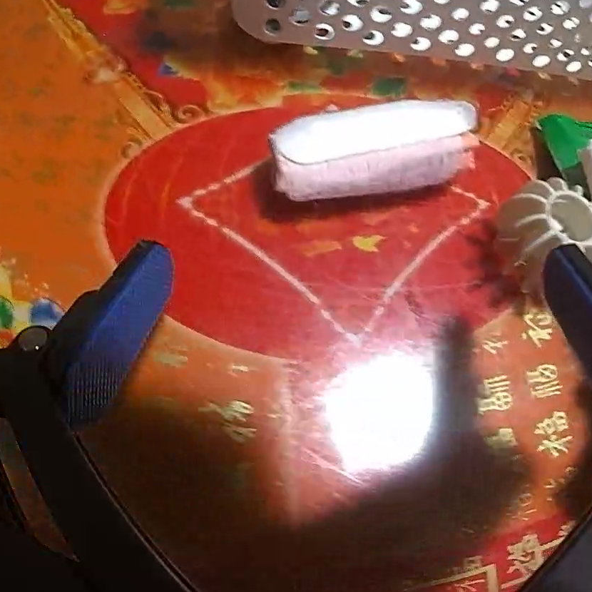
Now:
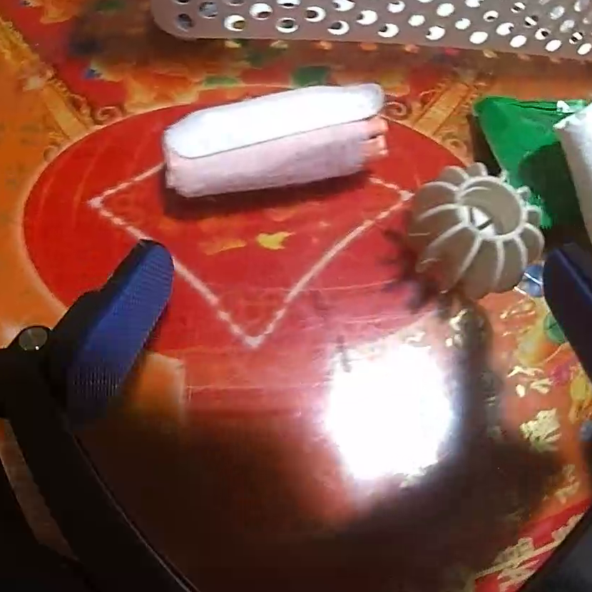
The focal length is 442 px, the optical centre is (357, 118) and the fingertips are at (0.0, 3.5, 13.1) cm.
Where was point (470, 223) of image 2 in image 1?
[557, 231]
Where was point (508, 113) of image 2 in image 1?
[570, 131]
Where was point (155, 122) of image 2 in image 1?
[242, 124]
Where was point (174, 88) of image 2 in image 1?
[258, 90]
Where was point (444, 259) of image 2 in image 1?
[529, 263]
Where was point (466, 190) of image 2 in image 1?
[552, 202]
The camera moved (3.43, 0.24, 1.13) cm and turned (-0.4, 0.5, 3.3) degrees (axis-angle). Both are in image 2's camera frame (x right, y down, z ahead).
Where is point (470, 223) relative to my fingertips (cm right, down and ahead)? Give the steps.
Same point in image 1: (557, 231)
Lens distortion: too large to triangulate
Depth ≈ 12.1 cm
Right of the camera ≈ 3.2 cm
Down from the camera ≈ 3.0 cm
Offset = (right, down, depth) − fingertips = (3.2, 3.0, 12.1) − (0.0, 3.5, 13.1) = (3.2, -0.5, -1.0) cm
Is that point where the fingertips would close? maybe
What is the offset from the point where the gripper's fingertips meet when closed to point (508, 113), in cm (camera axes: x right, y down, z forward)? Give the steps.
Same point in image 1: (570, 131)
Lens distortion: too large to triangulate
Depth ≈ 17.9 cm
Right of the camera ≈ 6.4 cm
Down from the camera ≈ -0.2 cm
Offset = (right, down, depth) − fingertips = (6.4, -0.2, 17.9) − (0.0, 3.5, 13.1) = (6.4, -3.7, 4.8) cm
Is that point where the fingertips would close? no
